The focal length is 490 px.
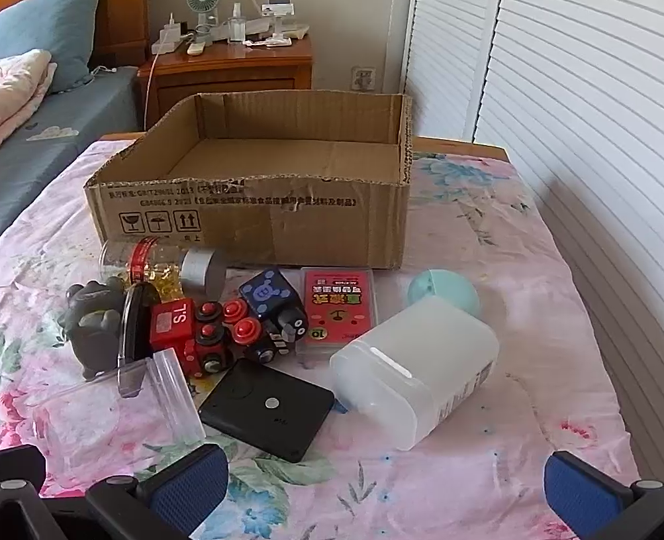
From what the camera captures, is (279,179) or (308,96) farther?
(308,96)

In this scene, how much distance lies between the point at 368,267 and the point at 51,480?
0.268 metres

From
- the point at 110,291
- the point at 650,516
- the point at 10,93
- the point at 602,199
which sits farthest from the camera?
the point at 10,93

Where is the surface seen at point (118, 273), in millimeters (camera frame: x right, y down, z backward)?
(-173, -1, -377)

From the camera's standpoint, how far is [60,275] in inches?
15.41

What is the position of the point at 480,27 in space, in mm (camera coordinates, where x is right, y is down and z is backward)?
(289, -515, -911)

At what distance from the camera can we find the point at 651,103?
0.426 m

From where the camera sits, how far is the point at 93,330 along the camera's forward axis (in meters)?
0.285

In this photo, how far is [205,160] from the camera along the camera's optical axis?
0.531 m

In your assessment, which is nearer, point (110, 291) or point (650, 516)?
point (650, 516)

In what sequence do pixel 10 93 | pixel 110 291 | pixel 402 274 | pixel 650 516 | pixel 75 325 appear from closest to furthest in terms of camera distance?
1. pixel 650 516
2. pixel 75 325
3. pixel 110 291
4. pixel 402 274
5. pixel 10 93

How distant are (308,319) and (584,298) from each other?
421 millimetres

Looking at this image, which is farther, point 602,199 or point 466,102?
point 466,102

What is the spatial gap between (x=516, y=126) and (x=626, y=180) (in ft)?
1.012

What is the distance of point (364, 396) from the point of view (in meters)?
0.266

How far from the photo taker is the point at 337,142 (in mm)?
567

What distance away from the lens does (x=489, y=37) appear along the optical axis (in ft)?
2.721

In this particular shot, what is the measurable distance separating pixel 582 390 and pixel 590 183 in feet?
1.211

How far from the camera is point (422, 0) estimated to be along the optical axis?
135.9 centimetres

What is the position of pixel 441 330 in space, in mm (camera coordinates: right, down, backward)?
(63, 34, -279)

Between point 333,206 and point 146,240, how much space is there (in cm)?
13.9

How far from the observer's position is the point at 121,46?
50.55 inches

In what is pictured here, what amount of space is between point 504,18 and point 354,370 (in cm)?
76.7
